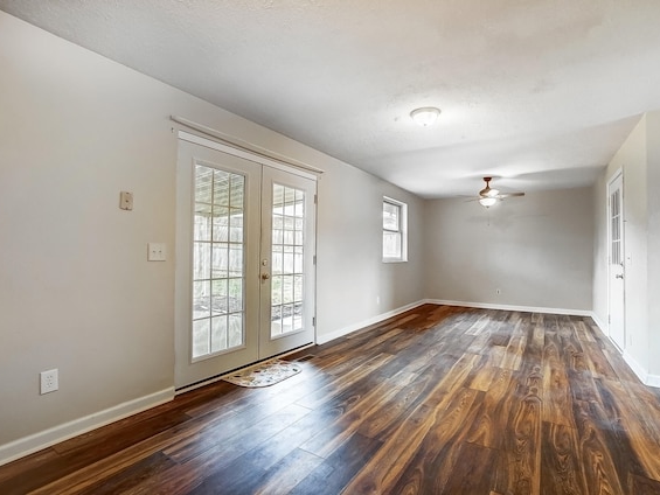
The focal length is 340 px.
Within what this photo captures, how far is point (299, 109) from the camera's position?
3.04 meters

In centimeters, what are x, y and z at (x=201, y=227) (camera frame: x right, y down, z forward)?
(-109, -17, 293)

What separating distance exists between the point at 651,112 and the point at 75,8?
4347 mm

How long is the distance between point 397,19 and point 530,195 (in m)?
6.12

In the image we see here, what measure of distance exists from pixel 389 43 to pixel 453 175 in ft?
12.3

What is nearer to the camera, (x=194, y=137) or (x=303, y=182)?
(x=194, y=137)

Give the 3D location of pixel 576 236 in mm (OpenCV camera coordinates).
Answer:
(4693, -209, 6318)

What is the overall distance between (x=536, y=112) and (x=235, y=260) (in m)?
3.07

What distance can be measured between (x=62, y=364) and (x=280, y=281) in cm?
199

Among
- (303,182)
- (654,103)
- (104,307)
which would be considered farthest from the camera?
(303,182)

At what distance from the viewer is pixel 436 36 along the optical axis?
200cm

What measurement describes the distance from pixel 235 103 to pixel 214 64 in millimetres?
587

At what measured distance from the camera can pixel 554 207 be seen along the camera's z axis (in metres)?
6.52

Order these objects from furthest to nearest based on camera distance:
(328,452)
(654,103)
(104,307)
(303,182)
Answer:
(303,182)
(654,103)
(104,307)
(328,452)

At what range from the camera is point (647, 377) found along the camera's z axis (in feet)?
9.57

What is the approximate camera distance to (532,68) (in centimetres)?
230

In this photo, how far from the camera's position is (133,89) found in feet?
8.12

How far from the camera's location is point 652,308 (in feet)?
9.53

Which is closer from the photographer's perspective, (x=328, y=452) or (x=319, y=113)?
(x=328, y=452)

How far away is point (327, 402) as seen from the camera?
2620 mm

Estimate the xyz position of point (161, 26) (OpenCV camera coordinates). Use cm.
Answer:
(-96, -127, 198)

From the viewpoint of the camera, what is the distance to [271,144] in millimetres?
3581

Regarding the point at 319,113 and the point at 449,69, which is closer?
the point at 449,69
